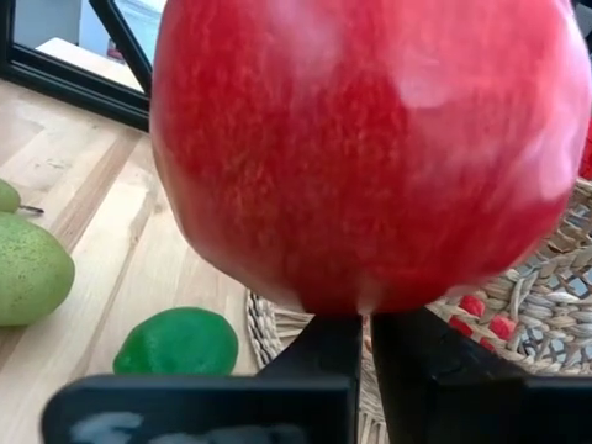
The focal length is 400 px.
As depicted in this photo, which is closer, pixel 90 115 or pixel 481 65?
pixel 481 65

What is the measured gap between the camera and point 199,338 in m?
0.28

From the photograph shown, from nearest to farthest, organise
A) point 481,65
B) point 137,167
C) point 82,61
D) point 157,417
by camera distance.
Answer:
point 157,417 < point 481,65 < point 137,167 < point 82,61

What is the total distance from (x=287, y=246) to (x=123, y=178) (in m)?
0.44

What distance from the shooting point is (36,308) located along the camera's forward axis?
0.27 meters

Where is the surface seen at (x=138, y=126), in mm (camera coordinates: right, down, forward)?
(-210, -129, 550)

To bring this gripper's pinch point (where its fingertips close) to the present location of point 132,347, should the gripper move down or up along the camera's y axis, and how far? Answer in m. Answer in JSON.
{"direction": "down", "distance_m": 0.064}

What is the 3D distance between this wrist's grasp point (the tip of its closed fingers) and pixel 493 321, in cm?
18.9

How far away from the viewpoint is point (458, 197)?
0.07 metres

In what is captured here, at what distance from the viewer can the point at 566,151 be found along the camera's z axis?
68 millimetres

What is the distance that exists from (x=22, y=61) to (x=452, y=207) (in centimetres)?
62.5

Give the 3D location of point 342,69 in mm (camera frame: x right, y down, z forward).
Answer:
(7, -23, 60)

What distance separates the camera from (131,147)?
515 millimetres

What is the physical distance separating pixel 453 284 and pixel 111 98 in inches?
22.72

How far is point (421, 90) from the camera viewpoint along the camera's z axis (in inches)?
2.35

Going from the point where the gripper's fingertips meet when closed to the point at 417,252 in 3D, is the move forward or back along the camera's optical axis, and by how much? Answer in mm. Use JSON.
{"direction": "back", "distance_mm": 38}

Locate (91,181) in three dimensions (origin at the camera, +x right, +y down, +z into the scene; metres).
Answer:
(-0.215, -0.042, 0.436)

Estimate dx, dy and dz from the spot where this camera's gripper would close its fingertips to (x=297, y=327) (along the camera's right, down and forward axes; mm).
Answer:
(-16, 86, 290)

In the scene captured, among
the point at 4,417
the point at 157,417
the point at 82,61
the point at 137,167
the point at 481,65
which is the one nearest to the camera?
the point at 157,417

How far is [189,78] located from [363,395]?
353mm

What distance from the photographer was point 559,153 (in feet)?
0.22

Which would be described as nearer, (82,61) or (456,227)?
(456,227)

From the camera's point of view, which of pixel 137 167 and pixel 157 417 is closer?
pixel 157 417

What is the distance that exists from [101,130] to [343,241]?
1.718ft

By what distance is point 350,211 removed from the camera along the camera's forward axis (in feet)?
0.22

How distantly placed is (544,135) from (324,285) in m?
0.05

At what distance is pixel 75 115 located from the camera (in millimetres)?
515
